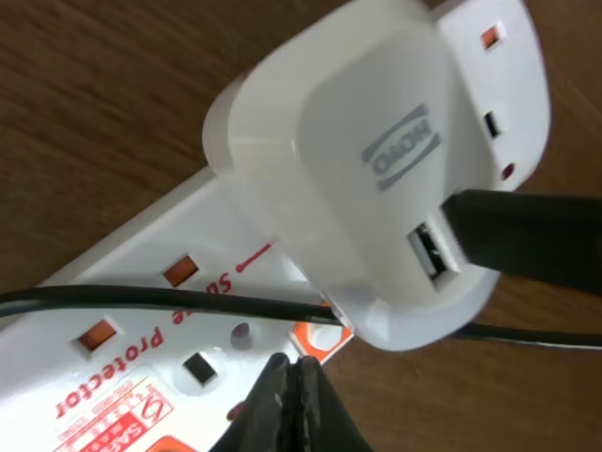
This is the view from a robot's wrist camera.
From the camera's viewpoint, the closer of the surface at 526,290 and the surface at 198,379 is the surface at 198,379.
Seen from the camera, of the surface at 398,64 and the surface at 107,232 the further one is the surface at 107,232.
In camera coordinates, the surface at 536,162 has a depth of 13.8cm.
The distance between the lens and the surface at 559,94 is 17.4cm.
